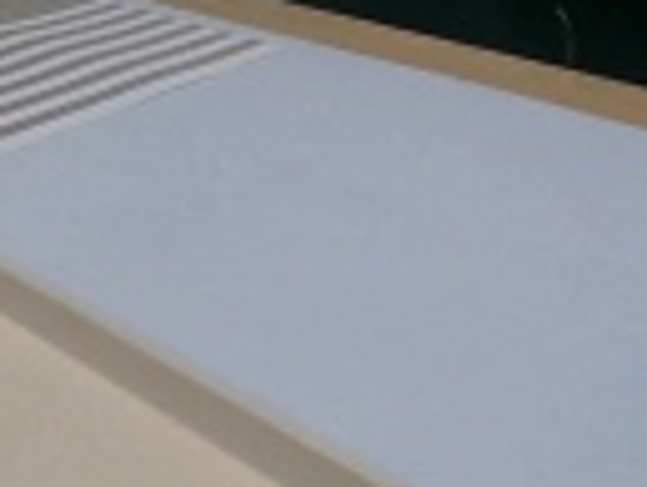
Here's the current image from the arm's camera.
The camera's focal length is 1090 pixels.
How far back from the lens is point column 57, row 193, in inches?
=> Point column 57, row 193 sits about 16.5 in away.
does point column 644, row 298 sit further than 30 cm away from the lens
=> yes
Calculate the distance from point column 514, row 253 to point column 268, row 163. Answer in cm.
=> ~11.6 cm
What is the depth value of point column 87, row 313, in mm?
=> Point column 87, row 313 sits about 313 mm away.
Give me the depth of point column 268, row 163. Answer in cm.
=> Looks like 44.9 cm.
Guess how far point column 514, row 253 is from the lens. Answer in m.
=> Close to 0.384 m.
